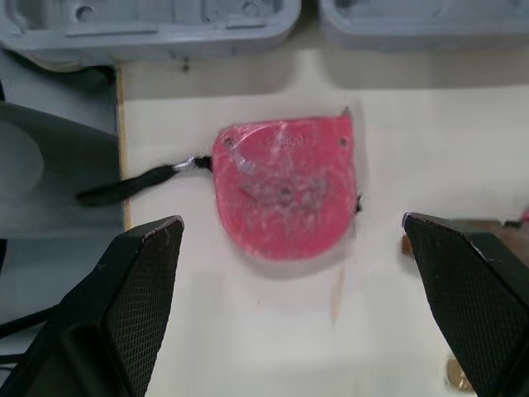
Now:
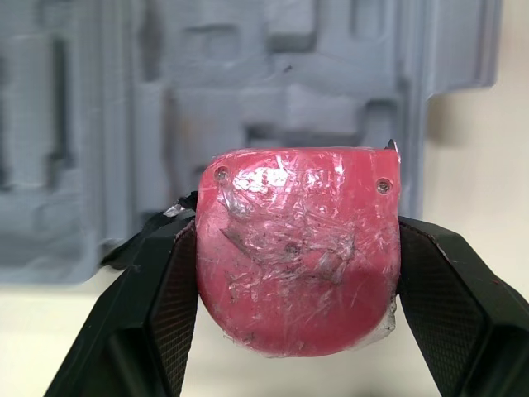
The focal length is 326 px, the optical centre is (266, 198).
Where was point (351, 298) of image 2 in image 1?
moved
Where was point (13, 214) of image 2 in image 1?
out of view
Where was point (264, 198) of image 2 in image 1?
moved
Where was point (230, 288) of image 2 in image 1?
moved
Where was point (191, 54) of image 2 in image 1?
out of view
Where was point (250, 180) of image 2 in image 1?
moved
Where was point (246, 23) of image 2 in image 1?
out of view
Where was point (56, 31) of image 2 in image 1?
out of view
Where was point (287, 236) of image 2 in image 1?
moved
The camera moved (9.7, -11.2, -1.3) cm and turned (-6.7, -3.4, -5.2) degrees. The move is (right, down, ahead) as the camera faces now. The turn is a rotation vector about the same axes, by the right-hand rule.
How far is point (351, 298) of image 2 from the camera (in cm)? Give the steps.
Same point in image 1: it moved, so can't triangulate
Depth ≈ 8.2 cm
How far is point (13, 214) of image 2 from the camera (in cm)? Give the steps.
Same point in image 1: out of view, so can't triangulate
Depth ≈ 13.6 cm
